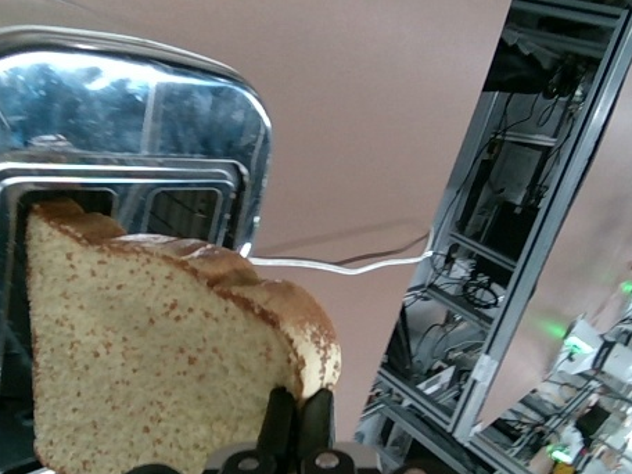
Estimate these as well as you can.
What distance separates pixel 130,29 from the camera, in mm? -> 367 mm.
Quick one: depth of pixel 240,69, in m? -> 0.443 m.
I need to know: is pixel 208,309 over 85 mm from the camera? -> Yep.
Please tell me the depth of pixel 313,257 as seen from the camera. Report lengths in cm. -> 62.5 cm.
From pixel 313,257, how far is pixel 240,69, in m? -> 0.250 m.
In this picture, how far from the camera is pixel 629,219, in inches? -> 67.0 in.
